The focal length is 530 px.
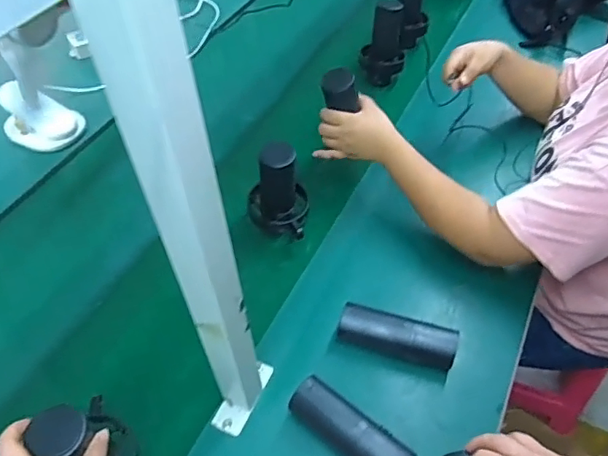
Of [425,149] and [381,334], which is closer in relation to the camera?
[381,334]

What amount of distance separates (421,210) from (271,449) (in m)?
0.40

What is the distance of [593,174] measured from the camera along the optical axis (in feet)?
2.12

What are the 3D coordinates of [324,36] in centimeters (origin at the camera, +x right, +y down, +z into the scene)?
(5.2, -47.2, 131.8)

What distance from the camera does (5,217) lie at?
91.6cm

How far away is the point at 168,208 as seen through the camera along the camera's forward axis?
397mm

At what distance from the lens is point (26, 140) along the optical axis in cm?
101.6

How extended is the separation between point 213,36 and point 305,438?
34.62 inches

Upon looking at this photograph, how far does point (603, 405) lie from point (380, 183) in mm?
968

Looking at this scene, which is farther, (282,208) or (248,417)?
(282,208)

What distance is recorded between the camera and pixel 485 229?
74.9 cm

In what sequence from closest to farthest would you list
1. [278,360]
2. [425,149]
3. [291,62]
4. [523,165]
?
1. [278,360]
2. [523,165]
3. [425,149]
4. [291,62]

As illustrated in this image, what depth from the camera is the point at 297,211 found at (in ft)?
2.83

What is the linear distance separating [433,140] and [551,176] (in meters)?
0.34

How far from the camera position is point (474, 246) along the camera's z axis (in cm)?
76.8

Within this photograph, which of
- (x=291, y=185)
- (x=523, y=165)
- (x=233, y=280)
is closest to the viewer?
(x=233, y=280)

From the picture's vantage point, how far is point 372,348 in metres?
0.74

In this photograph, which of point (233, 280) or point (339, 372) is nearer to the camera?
point (233, 280)

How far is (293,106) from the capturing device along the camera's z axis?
1.15 m

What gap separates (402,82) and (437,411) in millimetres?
748

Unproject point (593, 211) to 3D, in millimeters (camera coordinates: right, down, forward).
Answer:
(365, -21, 641)

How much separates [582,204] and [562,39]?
28.19 inches

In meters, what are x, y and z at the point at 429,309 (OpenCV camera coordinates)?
(0.192, 0.125, 0.796)
